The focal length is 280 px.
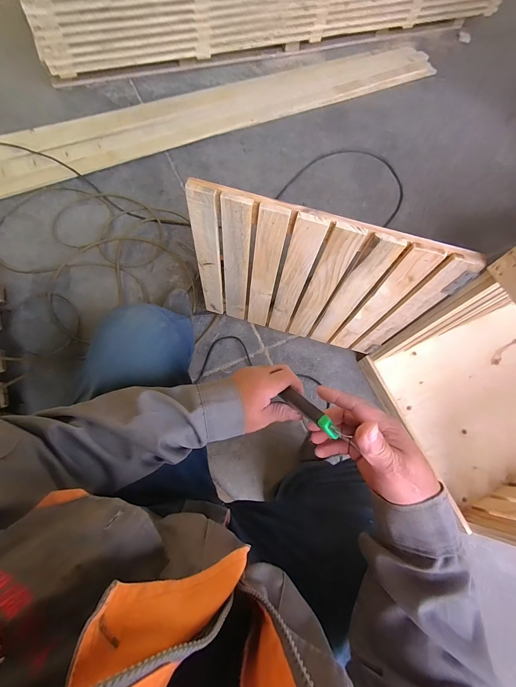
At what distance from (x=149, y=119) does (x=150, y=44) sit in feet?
1.280

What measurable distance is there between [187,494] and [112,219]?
1131 millimetres

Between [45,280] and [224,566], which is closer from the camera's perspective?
[224,566]

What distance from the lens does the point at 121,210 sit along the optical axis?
115.4cm

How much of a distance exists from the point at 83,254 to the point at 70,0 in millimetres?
1132

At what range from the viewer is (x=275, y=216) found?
52.4 cm

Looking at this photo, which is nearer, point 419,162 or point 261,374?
point 261,374

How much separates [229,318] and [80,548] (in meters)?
0.862

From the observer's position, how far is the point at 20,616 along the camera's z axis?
153 mm

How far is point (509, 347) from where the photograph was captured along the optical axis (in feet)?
3.424

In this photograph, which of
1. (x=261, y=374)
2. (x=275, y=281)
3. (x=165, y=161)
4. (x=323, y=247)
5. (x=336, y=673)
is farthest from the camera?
(x=165, y=161)

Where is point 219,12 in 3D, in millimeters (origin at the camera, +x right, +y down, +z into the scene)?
(-185, -1596, 1352)

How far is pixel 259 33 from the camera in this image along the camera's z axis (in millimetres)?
1481

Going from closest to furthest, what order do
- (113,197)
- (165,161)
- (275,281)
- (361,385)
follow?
(275,281) < (361,385) < (113,197) < (165,161)

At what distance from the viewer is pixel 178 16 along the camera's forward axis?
133.0cm

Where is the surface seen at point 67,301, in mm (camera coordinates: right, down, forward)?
(-671, -147, 991)

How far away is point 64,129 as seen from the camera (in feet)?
4.340

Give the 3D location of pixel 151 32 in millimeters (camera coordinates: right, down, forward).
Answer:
(-519, -1513, 1366)

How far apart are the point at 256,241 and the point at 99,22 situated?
1.598 meters

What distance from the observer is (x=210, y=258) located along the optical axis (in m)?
0.692

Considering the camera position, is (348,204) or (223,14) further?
(223,14)

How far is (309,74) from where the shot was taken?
158.6cm

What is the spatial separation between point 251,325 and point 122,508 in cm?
81.6
